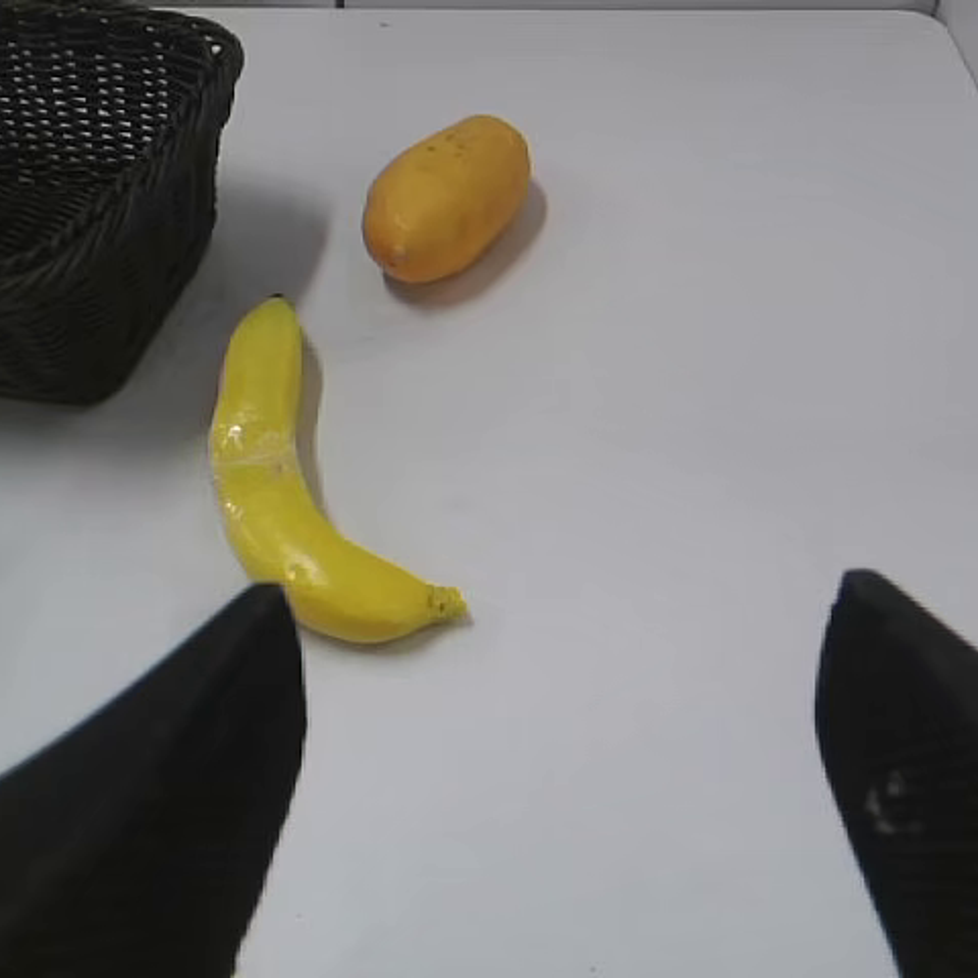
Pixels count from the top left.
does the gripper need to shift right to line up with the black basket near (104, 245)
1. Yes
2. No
2
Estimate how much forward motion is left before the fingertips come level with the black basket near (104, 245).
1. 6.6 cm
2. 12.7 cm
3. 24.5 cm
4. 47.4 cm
3
